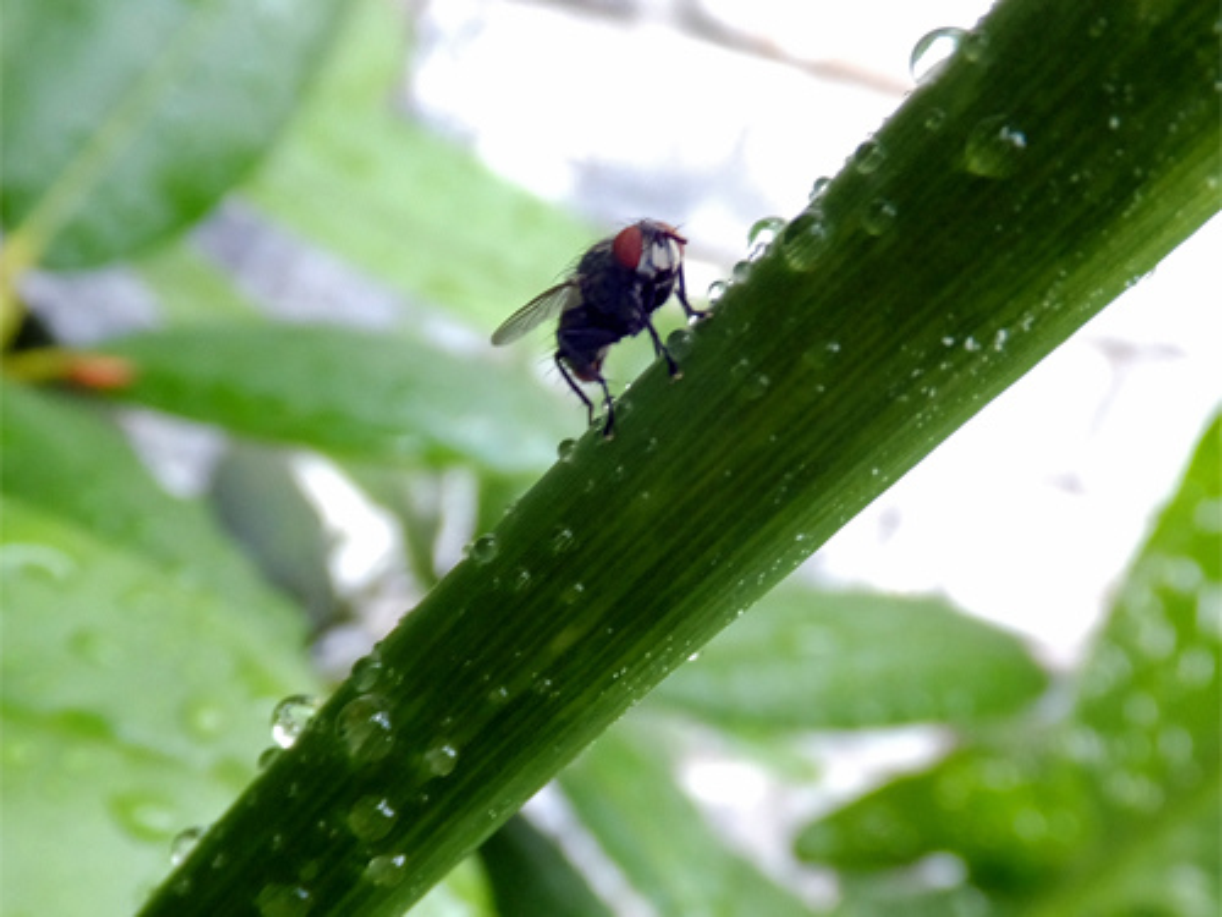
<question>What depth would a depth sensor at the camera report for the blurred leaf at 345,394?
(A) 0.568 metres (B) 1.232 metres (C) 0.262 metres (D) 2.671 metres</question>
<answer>(C) 0.262 metres</answer>
